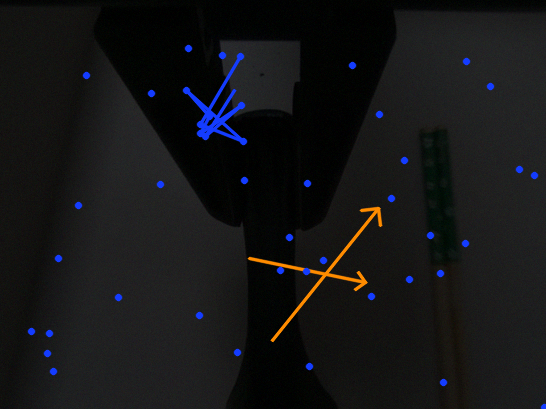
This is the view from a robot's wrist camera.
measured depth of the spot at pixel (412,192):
0.21 metres
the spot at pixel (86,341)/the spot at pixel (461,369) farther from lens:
the spot at pixel (86,341)
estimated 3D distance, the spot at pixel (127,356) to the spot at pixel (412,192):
0.18 metres
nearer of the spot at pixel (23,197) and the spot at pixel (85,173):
the spot at pixel (23,197)
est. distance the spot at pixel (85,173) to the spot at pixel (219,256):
0.09 metres
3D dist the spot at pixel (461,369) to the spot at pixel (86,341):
0.20 metres
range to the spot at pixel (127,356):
0.21 metres
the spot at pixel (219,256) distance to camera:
0.22 metres
